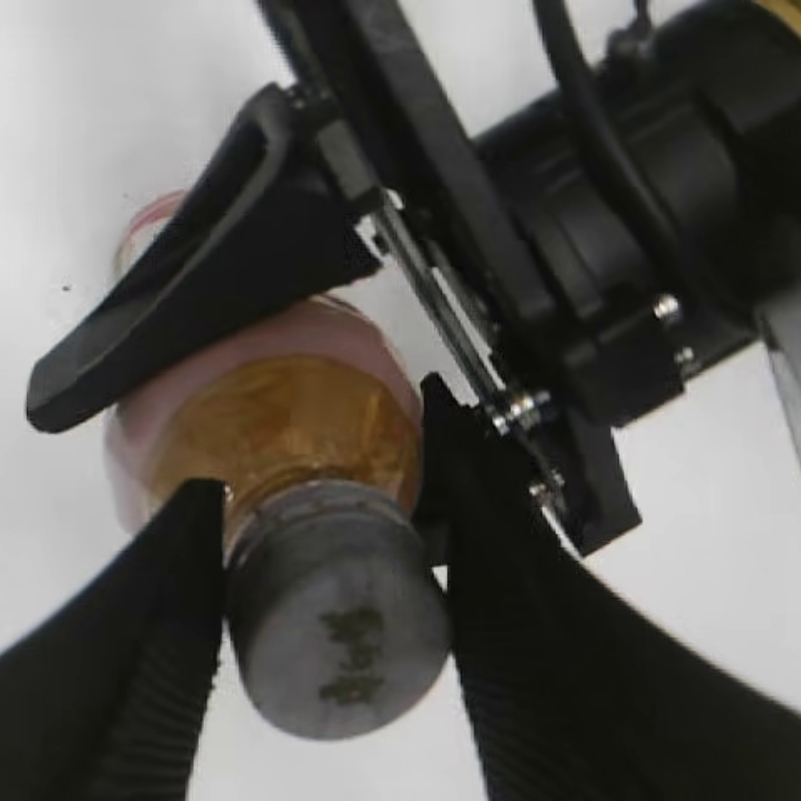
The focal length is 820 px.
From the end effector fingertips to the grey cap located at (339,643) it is 21 mm.
